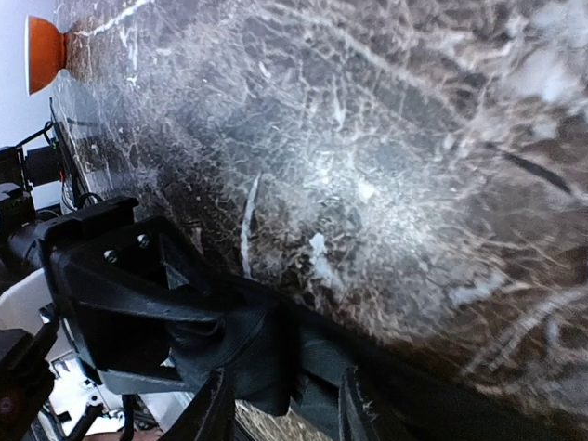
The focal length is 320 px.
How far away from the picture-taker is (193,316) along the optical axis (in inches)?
4.41

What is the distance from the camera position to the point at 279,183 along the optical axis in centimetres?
10.2

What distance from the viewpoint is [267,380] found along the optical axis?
0.364 feet

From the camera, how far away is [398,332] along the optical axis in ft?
0.281

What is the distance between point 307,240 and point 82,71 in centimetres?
31.8

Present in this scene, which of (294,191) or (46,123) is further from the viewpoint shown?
(46,123)

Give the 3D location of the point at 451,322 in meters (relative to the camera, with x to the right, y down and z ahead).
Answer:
(0.041, 0.026, 0.073)

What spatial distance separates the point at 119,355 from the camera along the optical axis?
0.140 m

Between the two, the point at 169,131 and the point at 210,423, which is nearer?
the point at 210,423

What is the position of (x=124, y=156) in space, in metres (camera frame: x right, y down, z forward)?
(-0.121, -0.046, 0.203)

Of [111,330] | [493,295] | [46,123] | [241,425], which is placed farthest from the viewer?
[46,123]

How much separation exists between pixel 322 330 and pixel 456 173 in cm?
6.8

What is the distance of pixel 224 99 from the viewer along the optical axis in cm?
11.0

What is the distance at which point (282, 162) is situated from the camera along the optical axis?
99mm

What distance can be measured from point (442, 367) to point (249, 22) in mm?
122

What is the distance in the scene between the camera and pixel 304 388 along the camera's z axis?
11.6 cm

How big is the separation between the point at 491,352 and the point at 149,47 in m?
0.195

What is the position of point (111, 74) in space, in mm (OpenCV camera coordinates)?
(-133, -107, 190)

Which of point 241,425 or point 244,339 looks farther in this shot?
point 241,425

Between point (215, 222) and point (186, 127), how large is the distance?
4.5 centimetres

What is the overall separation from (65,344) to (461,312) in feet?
0.602

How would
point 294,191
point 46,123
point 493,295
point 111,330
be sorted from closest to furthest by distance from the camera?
1. point 493,295
2. point 294,191
3. point 111,330
4. point 46,123

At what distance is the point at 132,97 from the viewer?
17.0 centimetres
